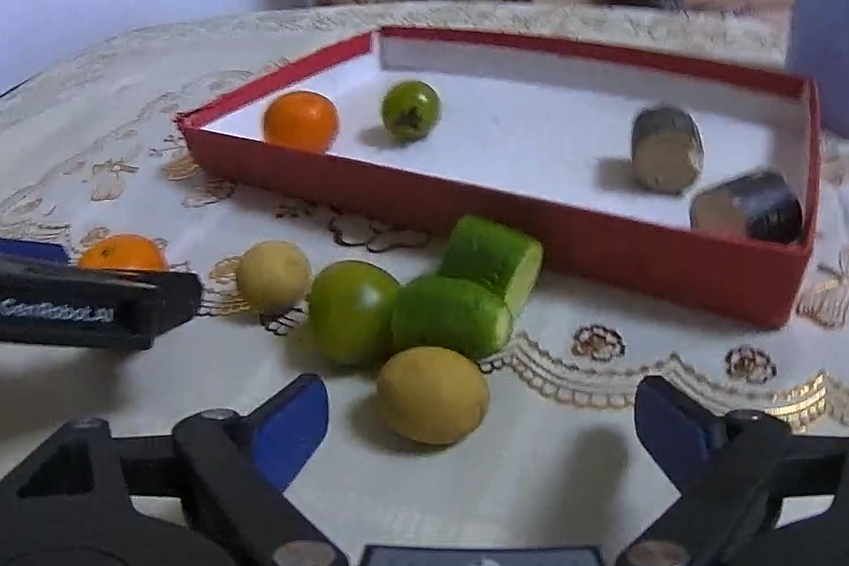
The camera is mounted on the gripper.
Calling sorted(objects, key=lambda o: o.y) on pixel coordinates with y pointing down, which is first, the yellow fruit @ (433, 397) or the green tomato @ (410, 104)?
the green tomato
Suppose the lens is sharp at the distance of the green tomato @ (410, 104). Is the yellow fruit @ (433, 397) blurry from being behind the focus or in front of the focus?
in front of the focus
Plotting raw top-origin pixel (x, y) centers on a standard y-up chart, which point sits nearer the chart's bottom, the yellow fruit @ (433, 397) or the green tomato @ (410, 104)?
the green tomato
